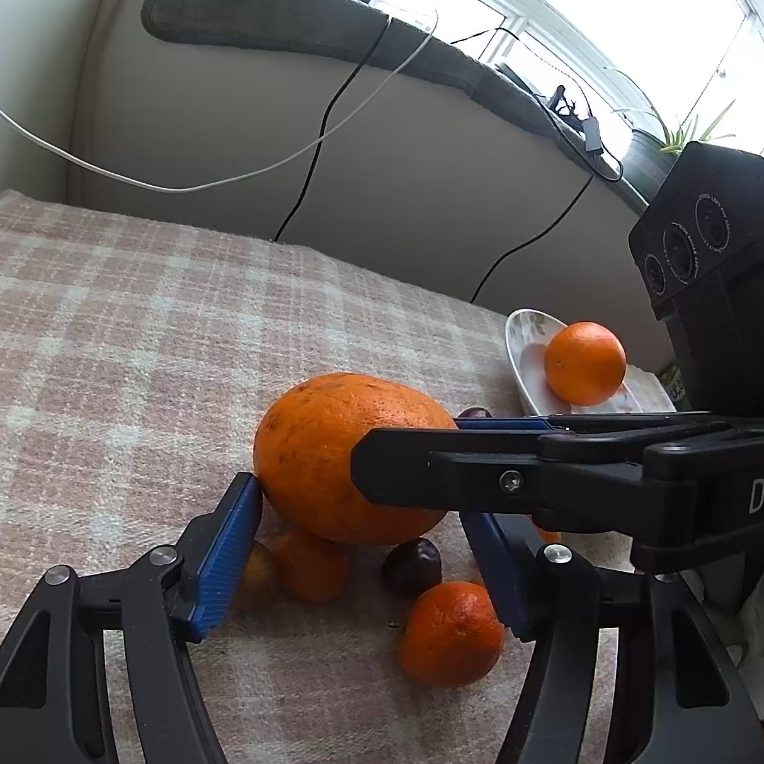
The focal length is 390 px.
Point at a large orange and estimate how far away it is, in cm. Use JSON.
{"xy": [307, 436], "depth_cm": 10.6}
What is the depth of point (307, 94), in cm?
27.0
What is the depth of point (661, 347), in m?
0.677
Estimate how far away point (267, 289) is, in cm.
21.7
